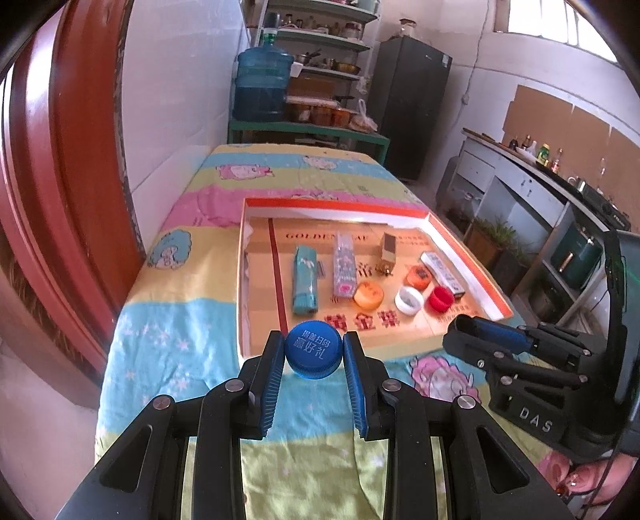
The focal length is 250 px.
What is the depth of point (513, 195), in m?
1.150
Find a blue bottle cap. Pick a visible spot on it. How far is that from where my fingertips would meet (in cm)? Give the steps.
Where the fingertips would meet: pixel (315, 338), depth ≈ 13.1 cm
Blue bottle cap: pixel (312, 345), depth ≈ 11.6 cm
Ahead = object depth − fingertip depth = 11.6 − 13.1 = -1.5 cm
Right of the fingertips ≈ -0.1 cm
Down from the fingertips ≈ 0.0 cm
Straight-line distance = √(ahead² + right² + down²) = √((-1.5)² + (-0.1)² + 0.0²) = 1.5 cm
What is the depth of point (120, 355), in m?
0.151
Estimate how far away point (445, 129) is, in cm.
188.2
